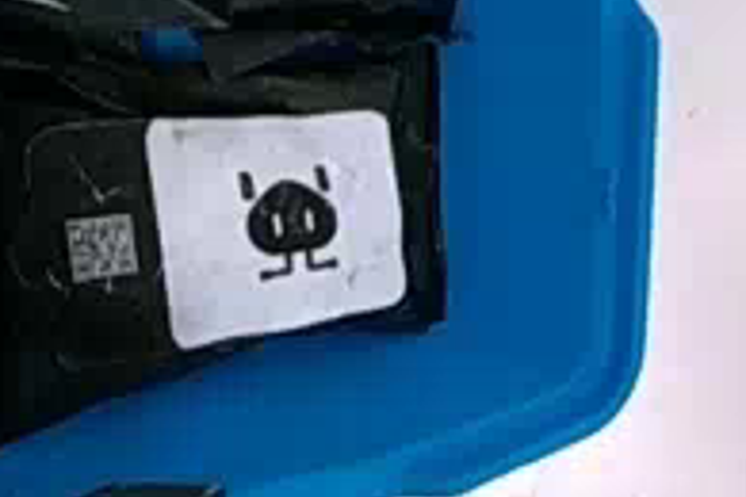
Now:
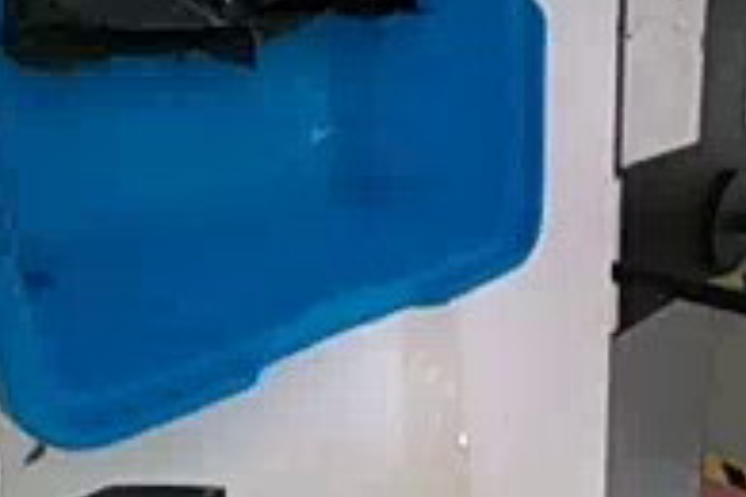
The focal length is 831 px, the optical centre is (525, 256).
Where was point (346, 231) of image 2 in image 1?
[339, 360]
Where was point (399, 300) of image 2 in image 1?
[382, 491]
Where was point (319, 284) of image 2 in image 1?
[254, 458]
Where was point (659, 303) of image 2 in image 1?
out of view
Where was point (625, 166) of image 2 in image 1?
out of view
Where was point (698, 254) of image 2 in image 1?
out of view
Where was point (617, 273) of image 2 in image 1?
out of view
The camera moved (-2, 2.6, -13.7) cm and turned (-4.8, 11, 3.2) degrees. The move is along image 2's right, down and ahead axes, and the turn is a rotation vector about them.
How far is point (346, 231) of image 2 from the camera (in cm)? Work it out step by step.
In image 1: (339, 360)
Lens distortion: small
Corrected for the turn = (339, 360) rotated by (4.8, -11, -3.2) degrees = (169, 309)
Parallax in x = 169 - 346 = -177 px
Pixels from centre = 169 - 525 = -356 px
Depth = (focal length * move right - pixels from centre * move ahead) / parallax = (831 * (-2) - (-356) * (-13.7)) / (-177) = (-1662 - 4877.2) / (-177) = -6539.2 / (-177) = 36.9 cm
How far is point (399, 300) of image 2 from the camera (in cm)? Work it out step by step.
In image 1: (382, 491)
Lens distortion: small
Corrected for the turn = (382, 491) rotated by (4.8, -11, -3.2) degrees = (227, 440)
Parallax in x = 227 - 399 = -172 px
Pixels from centre = 227 - 525 = -298 px
Depth = (focal length * move right - pixels from centre * move ahead) / parallax = (831 * (-2) - (-298) * (-13.7)) / (-172) = (-1662 - 4082.6) / (-172) = -5744.6 / (-172) = 33.4 cm
